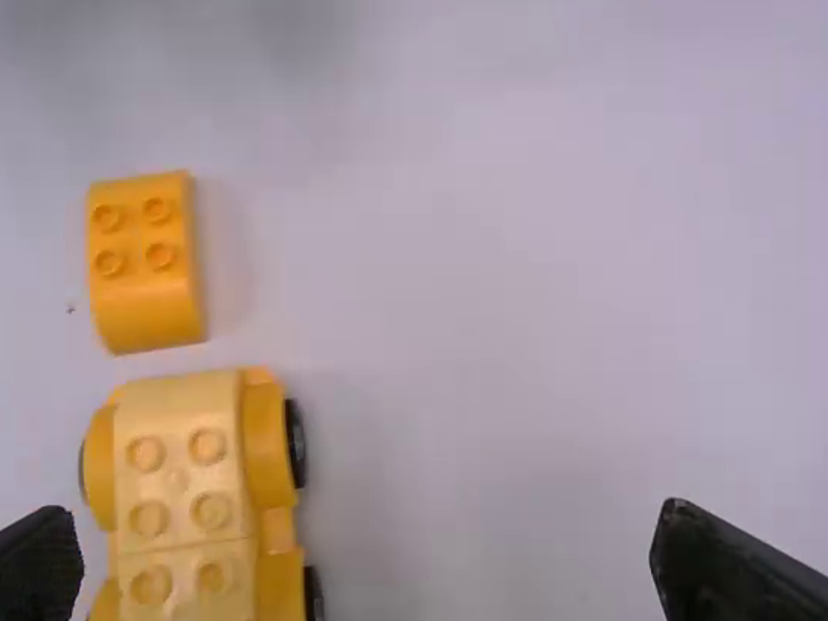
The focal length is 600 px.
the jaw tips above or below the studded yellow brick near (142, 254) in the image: Below
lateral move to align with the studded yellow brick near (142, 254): Left by 7 cm
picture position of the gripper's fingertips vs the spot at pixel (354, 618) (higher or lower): Higher
